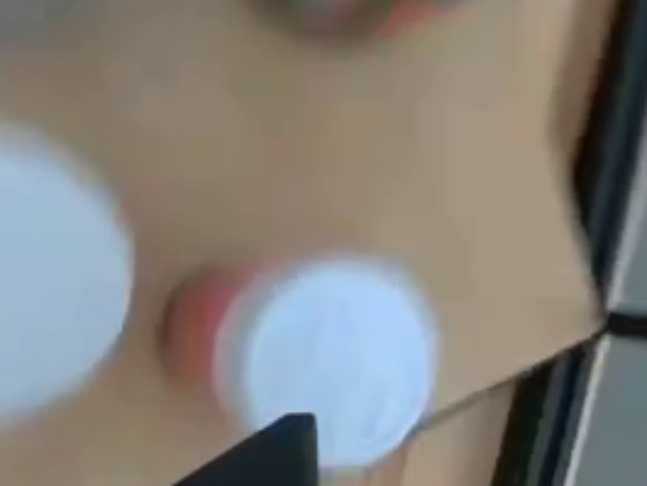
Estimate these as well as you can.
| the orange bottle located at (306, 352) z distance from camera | 14.6 cm |
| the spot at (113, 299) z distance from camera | 14.5 cm |
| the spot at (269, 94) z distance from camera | 22.3 cm |
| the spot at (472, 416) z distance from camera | 29.7 cm |
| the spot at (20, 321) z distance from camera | 13.9 cm |
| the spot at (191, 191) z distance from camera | 21.5 cm |
